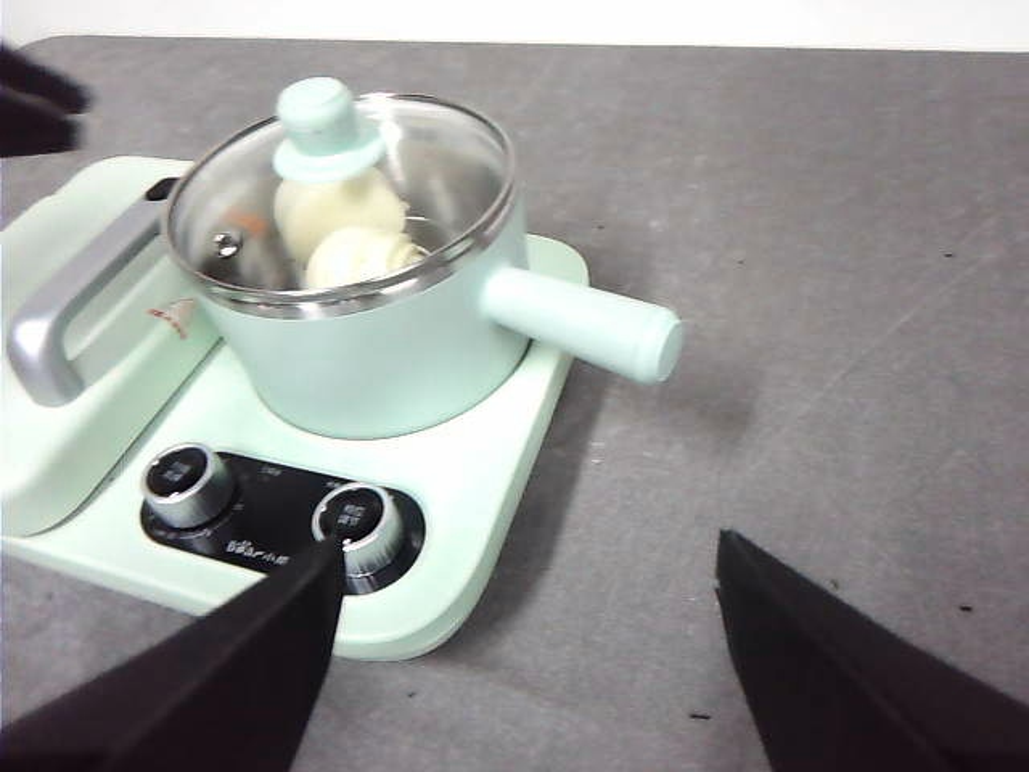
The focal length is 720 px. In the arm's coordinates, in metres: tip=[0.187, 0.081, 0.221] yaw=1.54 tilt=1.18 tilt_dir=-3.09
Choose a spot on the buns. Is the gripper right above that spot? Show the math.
Buns: pixel (346, 234)
Where the gripper would land: below the picture
Gap right in the picture ≈ -0.101 m
Gap up in the picture ≈ 0.229 m
Picture right, in the arm's axes = (cos(yaw), sin(yaw)) = (cos(1.54), sin(1.54)) = (0.031, 1.000)
Picture up, in the arm's axes = (-sin(yaw), cos(yaw)) = (-1.000, 0.031)
Move = gap right · picture right + gap up · picture up = -0.101 · (0.031, 1.000) + 0.229 · (-1.000, 0.031) = (-0.232, -0.094) m
Target = tip + move = (0.187, 0.081) + (-0.232, -0.094) = (-0.045, -0.013) m
Distance to move = √((-0.232)² + (-0.094)²) = 0.250 m
Lined up (within 0.02 m)? 0.250 ≥ 0.02, so no
